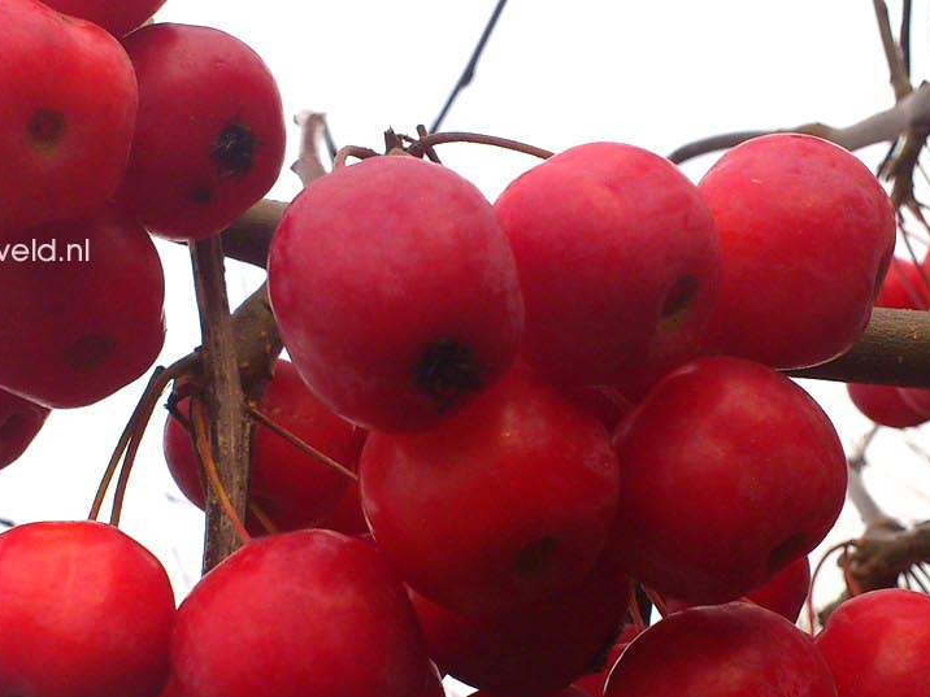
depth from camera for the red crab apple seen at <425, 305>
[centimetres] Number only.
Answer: 12.3
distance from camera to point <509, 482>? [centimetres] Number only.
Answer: 12.7
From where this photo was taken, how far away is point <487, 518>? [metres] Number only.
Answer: 0.127
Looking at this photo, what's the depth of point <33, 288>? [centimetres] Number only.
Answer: 14.4
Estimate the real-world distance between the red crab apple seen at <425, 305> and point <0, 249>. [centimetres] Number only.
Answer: 4.5
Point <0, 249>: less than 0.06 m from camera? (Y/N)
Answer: N.
